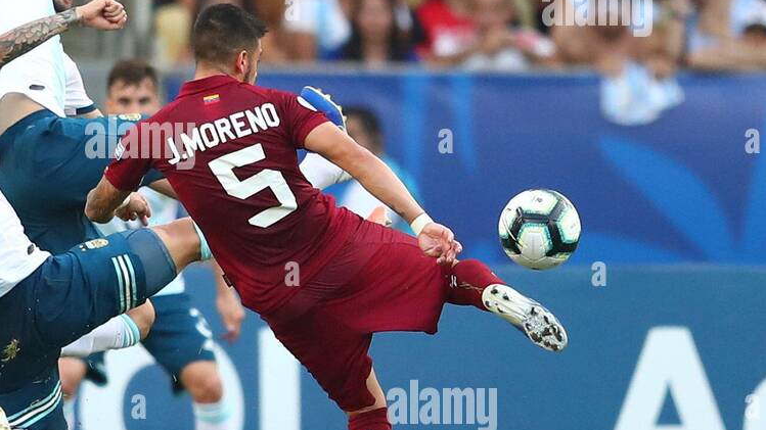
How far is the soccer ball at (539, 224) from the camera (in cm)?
753.1
